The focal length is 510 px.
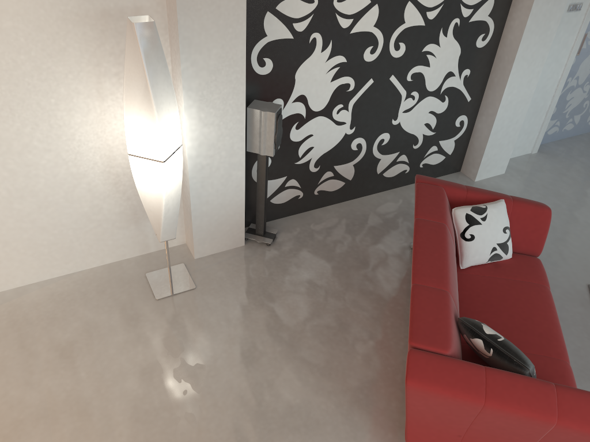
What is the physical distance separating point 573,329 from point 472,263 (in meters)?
0.89

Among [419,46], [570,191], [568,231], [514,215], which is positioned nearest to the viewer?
[514,215]

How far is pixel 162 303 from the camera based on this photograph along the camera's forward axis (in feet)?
11.2

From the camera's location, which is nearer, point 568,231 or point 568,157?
point 568,231

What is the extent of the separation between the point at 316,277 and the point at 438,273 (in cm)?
116

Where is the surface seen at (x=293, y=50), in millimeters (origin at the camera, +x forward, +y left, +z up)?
(3412, 10, 1137)

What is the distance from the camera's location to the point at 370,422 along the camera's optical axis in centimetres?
281

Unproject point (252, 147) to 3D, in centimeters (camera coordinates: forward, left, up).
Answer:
(349, 29, 50)

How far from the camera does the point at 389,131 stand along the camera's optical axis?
168 inches

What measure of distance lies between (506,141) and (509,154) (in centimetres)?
20

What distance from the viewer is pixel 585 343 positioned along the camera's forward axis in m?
3.36

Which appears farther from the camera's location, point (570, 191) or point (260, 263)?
point (570, 191)

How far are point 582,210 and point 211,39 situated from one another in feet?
12.0

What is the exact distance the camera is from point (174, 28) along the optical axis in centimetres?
284

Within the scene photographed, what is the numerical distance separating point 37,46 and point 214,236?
5.45 feet

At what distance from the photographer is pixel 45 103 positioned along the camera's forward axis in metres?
2.86

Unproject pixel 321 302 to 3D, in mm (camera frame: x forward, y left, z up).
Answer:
(3510, -184, -560)

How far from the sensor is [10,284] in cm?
340

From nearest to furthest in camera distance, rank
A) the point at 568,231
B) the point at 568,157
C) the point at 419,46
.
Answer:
the point at 419,46 < the point at 568,231 < the point at 568,157

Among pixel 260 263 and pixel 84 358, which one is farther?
pixel 260 263

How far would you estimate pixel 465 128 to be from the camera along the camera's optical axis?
4713mm

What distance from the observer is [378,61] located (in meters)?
3.80

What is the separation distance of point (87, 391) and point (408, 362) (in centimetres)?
179
